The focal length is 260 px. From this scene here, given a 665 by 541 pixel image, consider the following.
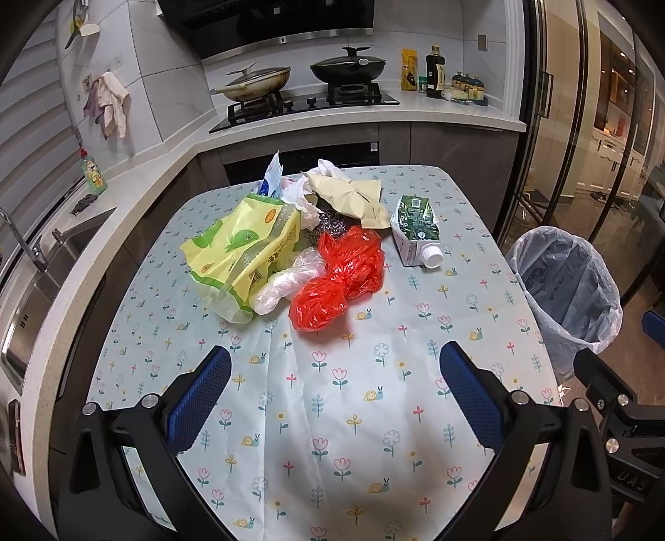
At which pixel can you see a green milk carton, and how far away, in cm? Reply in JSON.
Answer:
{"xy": [416, 229], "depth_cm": 33.0}

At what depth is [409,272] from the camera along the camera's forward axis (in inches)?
13.22

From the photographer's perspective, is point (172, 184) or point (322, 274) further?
point (172, 184)

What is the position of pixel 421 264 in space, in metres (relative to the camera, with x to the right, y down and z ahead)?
(0.121, -0.008, 0.337)

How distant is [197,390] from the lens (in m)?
0.08

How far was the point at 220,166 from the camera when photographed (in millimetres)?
861

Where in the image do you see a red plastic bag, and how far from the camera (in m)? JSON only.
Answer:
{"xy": [337, 279], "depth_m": 0.282}

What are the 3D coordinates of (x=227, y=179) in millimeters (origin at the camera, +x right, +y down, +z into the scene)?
(-417, -359, 905)

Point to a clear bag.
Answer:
(287,283)

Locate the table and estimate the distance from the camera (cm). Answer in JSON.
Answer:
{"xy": [333, 416], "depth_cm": 22.4}

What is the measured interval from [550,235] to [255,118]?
39.45 inches

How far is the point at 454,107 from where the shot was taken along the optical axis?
0.79 meters

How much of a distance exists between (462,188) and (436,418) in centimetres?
101.8

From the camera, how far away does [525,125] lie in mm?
700

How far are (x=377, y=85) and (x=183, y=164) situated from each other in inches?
32.03

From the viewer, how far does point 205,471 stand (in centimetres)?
18.3

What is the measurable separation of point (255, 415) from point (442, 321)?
0.774 feet

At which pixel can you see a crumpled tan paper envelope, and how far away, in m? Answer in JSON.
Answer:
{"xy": [353, 196], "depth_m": 0.345}

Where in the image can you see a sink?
(61,268)

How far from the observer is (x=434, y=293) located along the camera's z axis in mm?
307

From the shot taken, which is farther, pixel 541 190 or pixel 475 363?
pixel 541 190

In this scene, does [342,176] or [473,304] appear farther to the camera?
[342,176]

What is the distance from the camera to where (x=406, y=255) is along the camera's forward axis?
1.090 feet
